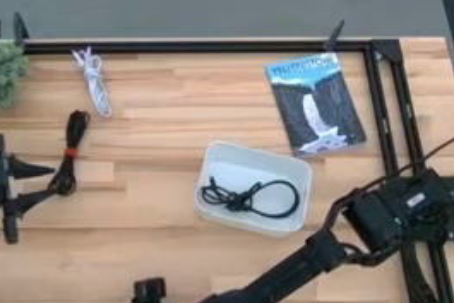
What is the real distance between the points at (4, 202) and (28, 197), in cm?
3.9
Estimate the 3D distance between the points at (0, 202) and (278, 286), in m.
0.46
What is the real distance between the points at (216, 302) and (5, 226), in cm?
34.8
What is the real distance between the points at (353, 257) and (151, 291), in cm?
33.4
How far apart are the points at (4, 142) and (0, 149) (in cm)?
1.4
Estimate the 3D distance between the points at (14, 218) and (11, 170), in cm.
9.6
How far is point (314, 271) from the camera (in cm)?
68.8
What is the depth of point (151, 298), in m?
0.87
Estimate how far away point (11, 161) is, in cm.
91.7
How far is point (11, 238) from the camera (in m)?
0.85
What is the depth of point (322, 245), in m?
0.69
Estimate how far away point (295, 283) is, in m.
0.70
